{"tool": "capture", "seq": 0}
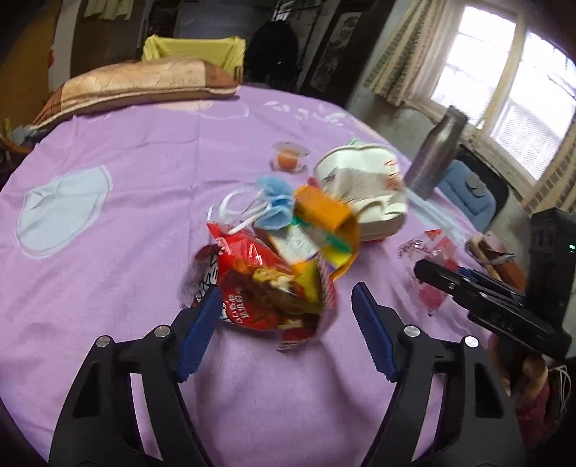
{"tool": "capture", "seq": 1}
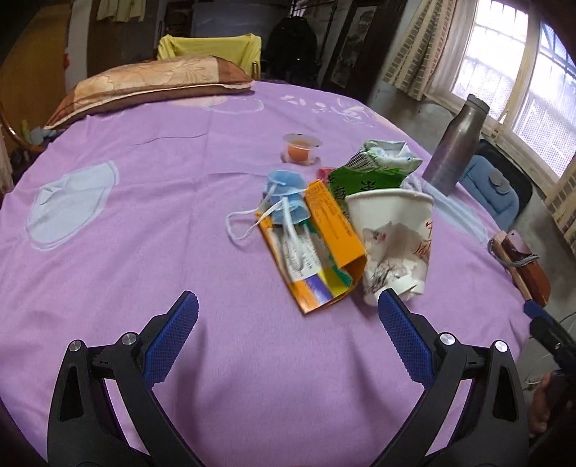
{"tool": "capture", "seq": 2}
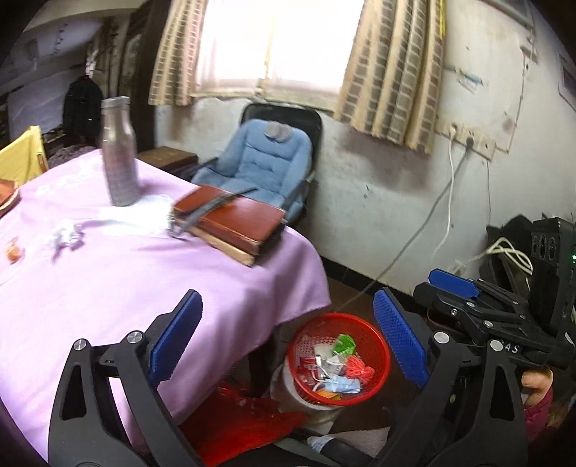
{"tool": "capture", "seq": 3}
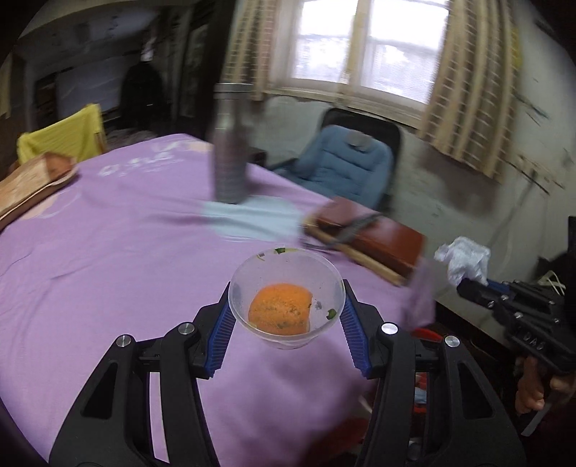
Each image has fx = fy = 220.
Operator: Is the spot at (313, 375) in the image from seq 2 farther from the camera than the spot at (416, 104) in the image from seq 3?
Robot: No.
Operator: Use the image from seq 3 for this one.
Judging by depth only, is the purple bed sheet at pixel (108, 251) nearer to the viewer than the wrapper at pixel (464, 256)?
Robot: No.
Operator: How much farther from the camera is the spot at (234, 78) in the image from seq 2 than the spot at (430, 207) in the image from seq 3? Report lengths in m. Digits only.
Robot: 0.160
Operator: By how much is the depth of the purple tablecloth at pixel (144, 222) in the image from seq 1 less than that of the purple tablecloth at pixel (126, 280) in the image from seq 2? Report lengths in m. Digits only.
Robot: 0.039
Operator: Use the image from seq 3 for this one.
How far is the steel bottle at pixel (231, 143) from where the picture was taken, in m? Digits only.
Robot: 0.336
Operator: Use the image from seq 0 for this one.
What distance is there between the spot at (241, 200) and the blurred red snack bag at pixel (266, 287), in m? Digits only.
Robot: 0.144
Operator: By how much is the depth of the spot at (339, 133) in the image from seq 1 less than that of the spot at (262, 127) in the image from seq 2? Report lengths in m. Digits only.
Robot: 0.565
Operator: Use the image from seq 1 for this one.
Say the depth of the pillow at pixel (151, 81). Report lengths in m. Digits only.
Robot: 0.380
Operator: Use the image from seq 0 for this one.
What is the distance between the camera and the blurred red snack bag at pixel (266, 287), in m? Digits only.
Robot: 0.123
